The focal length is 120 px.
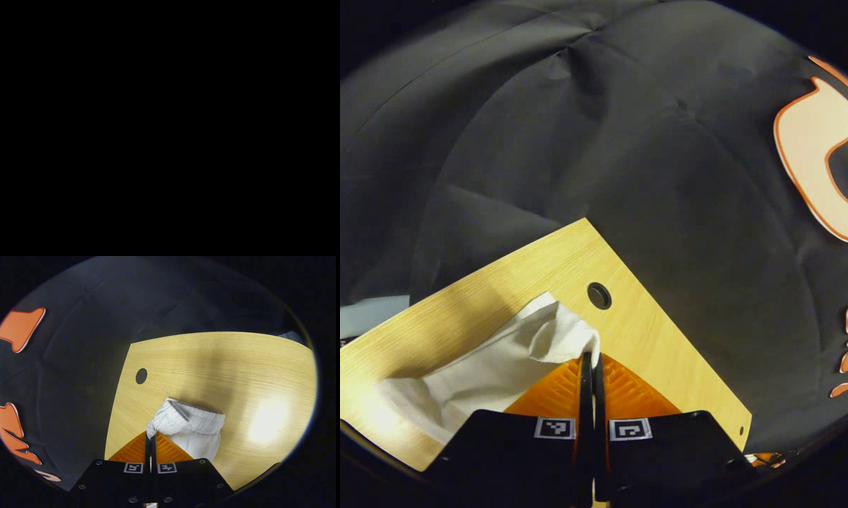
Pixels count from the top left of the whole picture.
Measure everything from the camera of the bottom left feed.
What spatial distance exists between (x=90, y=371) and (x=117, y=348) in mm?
154

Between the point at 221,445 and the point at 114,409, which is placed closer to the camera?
the point at 221,445

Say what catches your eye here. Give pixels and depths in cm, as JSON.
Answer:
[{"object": "wooden table", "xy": [238, 361], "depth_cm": 18.2}]

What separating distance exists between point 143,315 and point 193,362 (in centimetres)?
36.8

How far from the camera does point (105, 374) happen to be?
0.370 metres

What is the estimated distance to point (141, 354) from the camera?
37.8 centimetres

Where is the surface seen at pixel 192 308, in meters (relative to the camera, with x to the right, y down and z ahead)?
(0.133, -0.391, 0.418)

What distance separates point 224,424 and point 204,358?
152mm

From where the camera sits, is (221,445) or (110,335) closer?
(221,445)

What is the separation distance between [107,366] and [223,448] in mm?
447

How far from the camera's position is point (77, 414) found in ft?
0.942

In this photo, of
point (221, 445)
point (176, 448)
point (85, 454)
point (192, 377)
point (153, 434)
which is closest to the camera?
point (176, 448)

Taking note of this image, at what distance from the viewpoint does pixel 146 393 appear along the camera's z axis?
30.8 centimetres

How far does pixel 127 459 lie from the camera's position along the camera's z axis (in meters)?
0.070

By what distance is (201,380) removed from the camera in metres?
0.222

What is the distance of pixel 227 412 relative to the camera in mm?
173

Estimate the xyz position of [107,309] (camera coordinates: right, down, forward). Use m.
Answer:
(-0.220, -0.331, 0.302)

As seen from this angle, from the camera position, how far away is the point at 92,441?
33.1 centimetres
